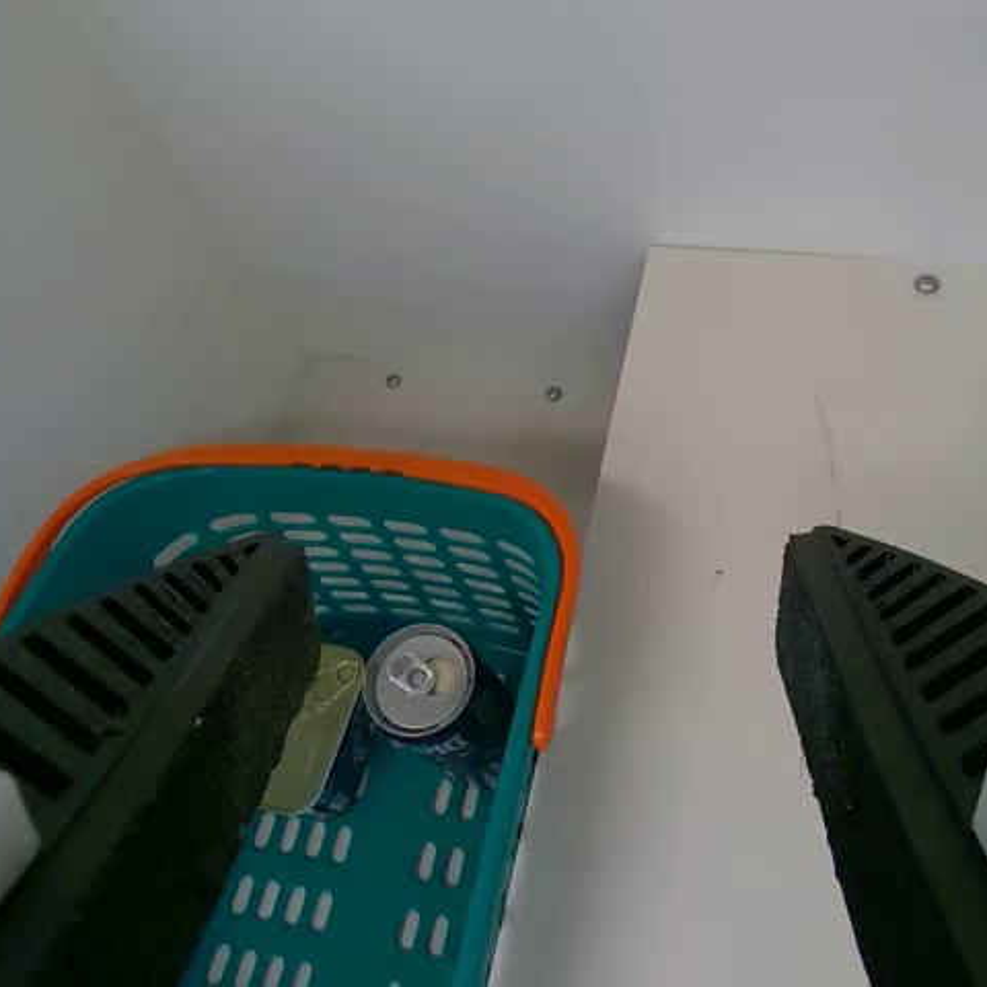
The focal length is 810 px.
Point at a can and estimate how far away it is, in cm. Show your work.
Pixel: (439, 700)
Endpoints: (417, 751), (470, 648)
Size in the image = √((470 − 417)² + (751 − 648)²) = 116 px
True size ≈ 5.3 cm
Depth = focal length × true size ÷ size in the image = 810 × 5.3 ÷ 116 = 37.0 cm
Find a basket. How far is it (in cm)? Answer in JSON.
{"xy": [383, 895], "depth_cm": 47.7}
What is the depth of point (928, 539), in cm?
39.8
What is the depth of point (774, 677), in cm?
37.5
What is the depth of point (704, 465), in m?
0.433
